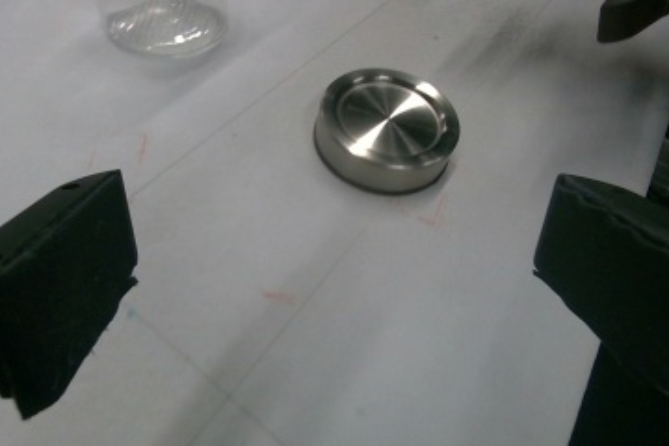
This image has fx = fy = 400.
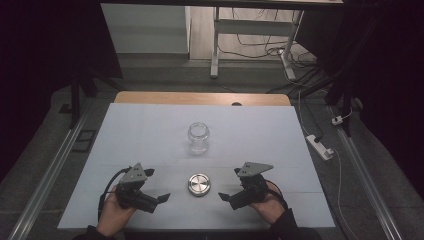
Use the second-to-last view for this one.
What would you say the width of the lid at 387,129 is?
6.9 centimetres
